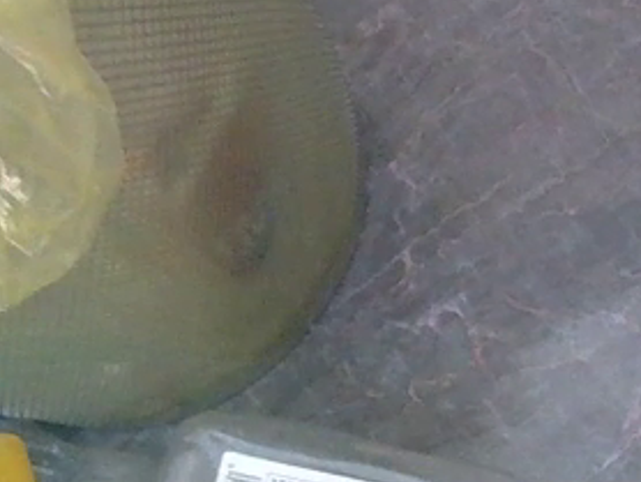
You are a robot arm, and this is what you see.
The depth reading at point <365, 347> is 39.6 cm.
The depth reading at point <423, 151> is 41.8 cm.
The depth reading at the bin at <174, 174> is 26.0 cm.
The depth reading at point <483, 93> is 41.9 cm.
